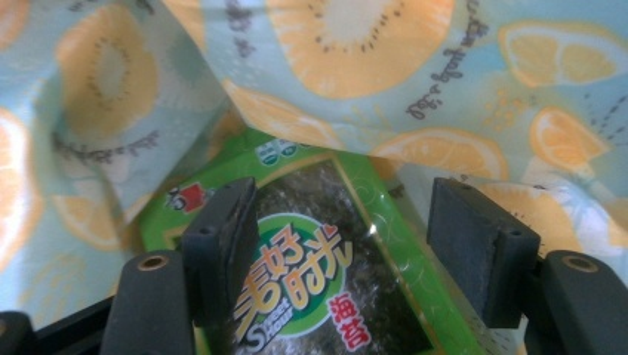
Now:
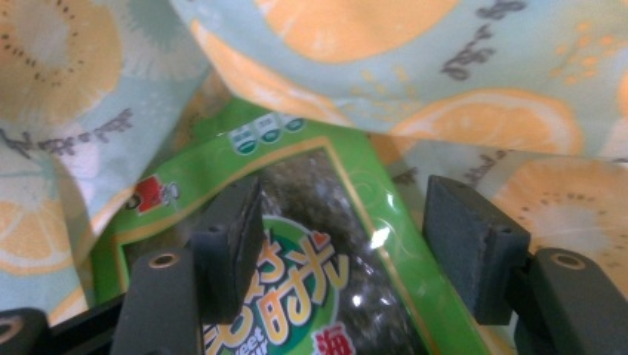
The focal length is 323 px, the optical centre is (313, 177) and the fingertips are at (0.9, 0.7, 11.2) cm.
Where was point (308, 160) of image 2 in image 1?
[319, 170]
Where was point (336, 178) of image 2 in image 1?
[341, 183]
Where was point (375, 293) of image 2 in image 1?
[372, 269]
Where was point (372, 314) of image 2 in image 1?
[371, 285]
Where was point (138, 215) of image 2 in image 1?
[185, 214]
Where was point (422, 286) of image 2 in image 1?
[408, 262]
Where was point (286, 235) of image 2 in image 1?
[303, 228]
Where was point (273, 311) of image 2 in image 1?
[296, 285]
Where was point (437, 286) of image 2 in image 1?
[418, 261]
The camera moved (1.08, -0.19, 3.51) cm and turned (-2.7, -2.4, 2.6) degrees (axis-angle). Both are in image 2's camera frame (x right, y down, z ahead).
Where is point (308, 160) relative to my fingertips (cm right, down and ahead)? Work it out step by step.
Same point in image 1: (319, 170)
Lens distortion: small
Corrected for the turn = (319, 170) rotated by (2.7, 2.4, -2.6) degrees = (332, 154)
Parallax in x = 332 − 308 = 24 px
Pixels from centre = 332 − 313 = 19 px
Depth = (focal length × move right − pixels from centre × move ahead) ÷ parallax = (323 × 1.08 − 19 × 3.51) ÷ 24 = (348.84 − 66.69) ÷ 24 = 282.15 ÷ 24 = 11.8 cm
Right of the camera = (x − centre x) × depth ÷ focal length = (308 − 313) × 11.8 ÷ 323 = -0.2 cm
Down from the camera = (y − centre y) × depth ÷ focal length = (160 − 177) × 11.8 ÷ 323 = -0.6 cm
Offset = (right, down, depth) − fingertips = (-0.2, -0.6, 11.8) − (0.9, 0.7, 11.2) = (-1.1, -1.3, 0.6) cm
Between the fingers? maybe
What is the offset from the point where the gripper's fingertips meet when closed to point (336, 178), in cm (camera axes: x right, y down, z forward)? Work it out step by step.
Same point in image 1: (341, 183)
Lens distortion: small
Corrected for the turn = (341, 183) rotated by (2.7, 2.4, -2.6) degrees = (355, 166)
Parallax in x = 355 − 336 = 19 px
Pixels from centre = 355 − 313 = 42 px
Depth = (focal length × move right − pixels from centre × move ahead) ÷ parallax = (323 × 1.08 − 42 × 3.51) ÷ 19 = (348.84 − 147.42) ÷ 19 = 201.42 ÷ 19 = 10.6 cm
Right of the camera = (x − centre x) × depth ÷ focal length = (336 − 313) × 10.6 ÷ 323 = 0.8 cm
Down from the camera = (y − centre y) × depth ÷ focal length = (178 − 177) × 10.6 ÷ 323 = 0.0 cm
Offset = (right, down, depth) − fingertips = (0.8, 0.0, 10.6) − (0.9, 0.7, 11.2) = (-0.1, -0.7, -0.6) cm
Between the fingers? yes
